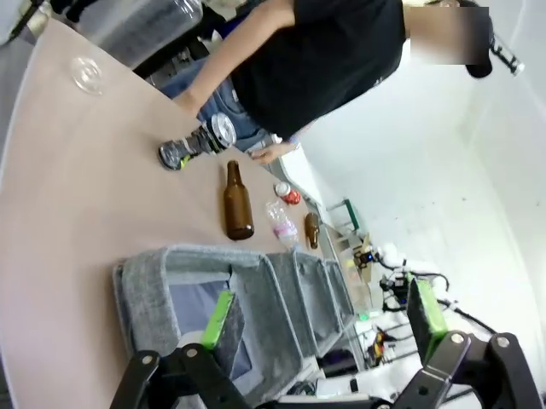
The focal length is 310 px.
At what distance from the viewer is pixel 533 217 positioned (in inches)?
93.30

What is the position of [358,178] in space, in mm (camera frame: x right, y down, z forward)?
(992, -359, 3507)

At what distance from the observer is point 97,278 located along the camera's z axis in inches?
11.71

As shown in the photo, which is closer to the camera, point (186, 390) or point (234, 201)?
point (186, 390)

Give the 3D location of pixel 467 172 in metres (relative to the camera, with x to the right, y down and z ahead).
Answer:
(2.183, -0.415, 3.008)

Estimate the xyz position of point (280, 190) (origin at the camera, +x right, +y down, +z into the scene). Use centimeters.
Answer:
(2.2, -6.2, 101.6)

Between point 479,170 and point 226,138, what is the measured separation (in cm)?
346.3

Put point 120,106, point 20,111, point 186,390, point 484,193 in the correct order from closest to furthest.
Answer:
point 186,390 → point 20,111 → point 120,106 → point 484,193

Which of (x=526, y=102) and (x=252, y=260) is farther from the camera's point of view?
(x=526, y=102)

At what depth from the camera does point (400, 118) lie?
2.854m

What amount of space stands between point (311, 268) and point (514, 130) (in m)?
2.909

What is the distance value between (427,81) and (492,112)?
0.880 metres

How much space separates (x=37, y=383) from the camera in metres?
0.179

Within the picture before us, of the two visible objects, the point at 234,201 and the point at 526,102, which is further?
the point at 526,102

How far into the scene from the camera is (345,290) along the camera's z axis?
3.603ft

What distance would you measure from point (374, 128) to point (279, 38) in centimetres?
242.7

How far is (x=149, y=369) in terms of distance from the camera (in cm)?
8.5

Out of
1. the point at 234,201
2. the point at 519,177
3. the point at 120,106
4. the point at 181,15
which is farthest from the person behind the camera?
the point at 519,177

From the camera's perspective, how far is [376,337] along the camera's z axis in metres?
2.183

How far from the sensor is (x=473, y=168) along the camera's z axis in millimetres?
2983

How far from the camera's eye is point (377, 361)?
6.805ft

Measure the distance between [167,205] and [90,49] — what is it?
299 mm

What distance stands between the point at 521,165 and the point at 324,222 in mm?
2221
